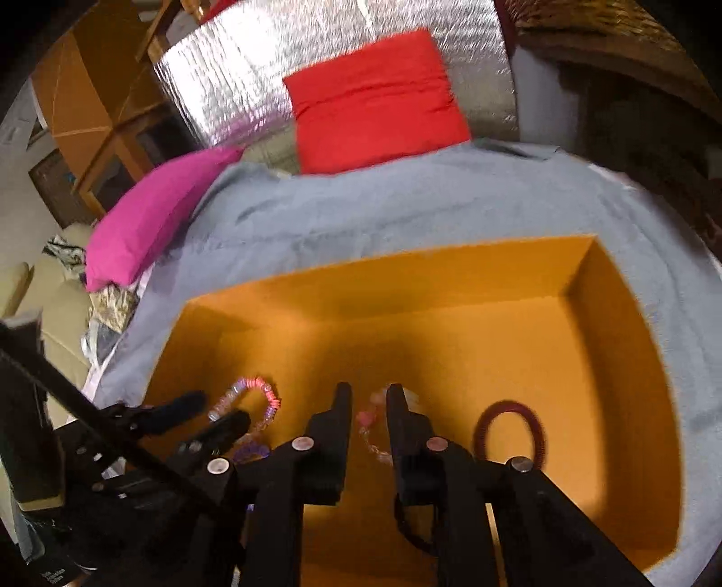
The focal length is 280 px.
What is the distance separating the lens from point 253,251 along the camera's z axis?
38.5 cm

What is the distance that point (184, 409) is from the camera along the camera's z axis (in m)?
0.16

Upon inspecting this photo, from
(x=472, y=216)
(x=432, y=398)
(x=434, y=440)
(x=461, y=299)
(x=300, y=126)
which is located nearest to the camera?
(x=434, y=440)

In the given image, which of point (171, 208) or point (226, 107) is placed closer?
point (171, 208)

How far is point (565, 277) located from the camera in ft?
0.55

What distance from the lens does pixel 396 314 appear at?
0.22 meters

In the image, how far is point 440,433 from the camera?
15.5 cm

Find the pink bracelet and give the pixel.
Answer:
(372, 428)

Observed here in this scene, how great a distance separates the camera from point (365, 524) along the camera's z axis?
0.13 m

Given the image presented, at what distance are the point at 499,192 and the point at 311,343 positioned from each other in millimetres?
290

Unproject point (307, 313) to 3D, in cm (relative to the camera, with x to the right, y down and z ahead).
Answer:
(-5.0, -0.4, 23.4)

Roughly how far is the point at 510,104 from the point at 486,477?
869 mm

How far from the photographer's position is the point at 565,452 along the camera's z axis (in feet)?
0.39

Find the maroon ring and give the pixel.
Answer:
(507, 434)

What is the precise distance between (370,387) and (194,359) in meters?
0.19

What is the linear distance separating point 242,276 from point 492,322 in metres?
0.32

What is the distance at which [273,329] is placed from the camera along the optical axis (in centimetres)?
25.9

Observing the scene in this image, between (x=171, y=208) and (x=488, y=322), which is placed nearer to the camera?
(x=488, y=322)

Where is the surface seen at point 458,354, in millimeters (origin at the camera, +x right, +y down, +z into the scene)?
(65, 25, 186)
